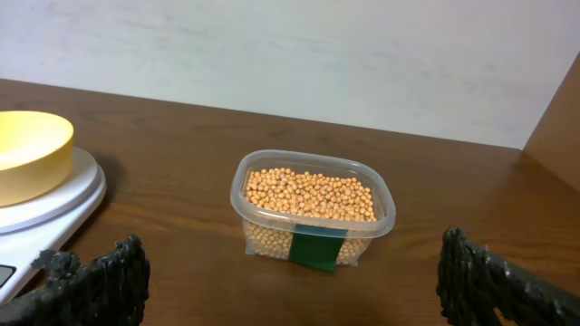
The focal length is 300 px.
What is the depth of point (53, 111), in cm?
51.0
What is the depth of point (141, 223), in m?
0.321
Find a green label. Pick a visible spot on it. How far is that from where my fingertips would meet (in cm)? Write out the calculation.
Where the fingertips would meet: at (286, 269), depth ≈ 9.5 cm
Green label: at (317, 248), depth ≈ 27.6 cm
Ahead = object depth - fingertip depth = 27.6 - 9.5 = 18.1 cm
Right of the fingertips ≈ 2.9 cm
Down from the fingertips ≈ 4.7 cm
Straight-line distance = √(ahead² + right² + down²) = √(18.1² + 2.9² + 4.7²) = 18.9 cm
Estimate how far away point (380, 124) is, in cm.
63.4
